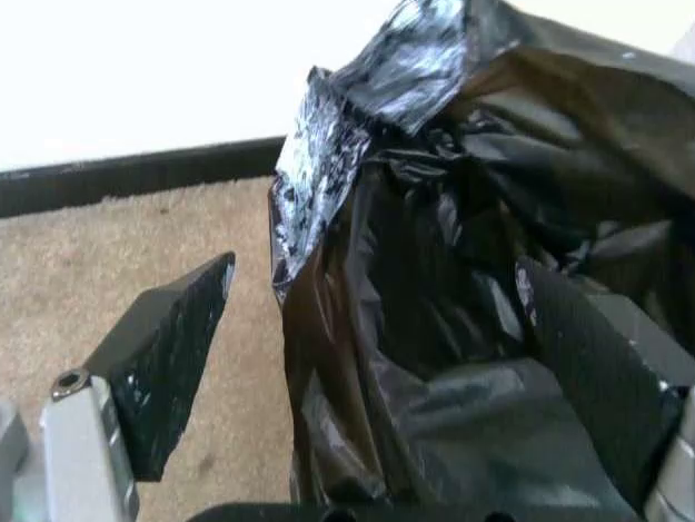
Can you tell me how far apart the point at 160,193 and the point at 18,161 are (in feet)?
0.52

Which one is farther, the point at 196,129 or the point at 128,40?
the point at 196,129

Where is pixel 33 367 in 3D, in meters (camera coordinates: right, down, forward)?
(-0.345, 0.088, 0.390)

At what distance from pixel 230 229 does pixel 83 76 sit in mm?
211

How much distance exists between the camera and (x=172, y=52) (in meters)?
0.42

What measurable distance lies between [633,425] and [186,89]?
1.611 ft

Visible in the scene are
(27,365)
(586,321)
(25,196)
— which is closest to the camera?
(586,321)

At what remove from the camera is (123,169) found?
0.48m

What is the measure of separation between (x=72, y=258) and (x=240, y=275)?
0.21m

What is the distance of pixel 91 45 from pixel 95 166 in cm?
12.7

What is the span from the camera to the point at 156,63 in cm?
41.9

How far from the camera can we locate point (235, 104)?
1.571 ft

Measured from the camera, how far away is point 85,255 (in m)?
0.46

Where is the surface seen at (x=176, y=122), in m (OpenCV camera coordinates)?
(-0.224, -0.135, 0.470)

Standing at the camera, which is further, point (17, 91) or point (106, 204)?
point (106, 204)

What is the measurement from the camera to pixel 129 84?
0.42 m

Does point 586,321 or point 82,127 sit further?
point 82,127

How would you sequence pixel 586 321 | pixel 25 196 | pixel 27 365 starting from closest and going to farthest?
1. pixel 586 321
2. pixel 27 365
3. pixel 25 196

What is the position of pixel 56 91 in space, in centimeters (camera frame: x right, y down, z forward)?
(-33.1, -14.4, 40.4)

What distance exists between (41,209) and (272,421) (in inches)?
15.02

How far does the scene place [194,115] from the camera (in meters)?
0.47

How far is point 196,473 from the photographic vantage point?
14.19 inches

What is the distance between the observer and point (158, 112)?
17.90 inches
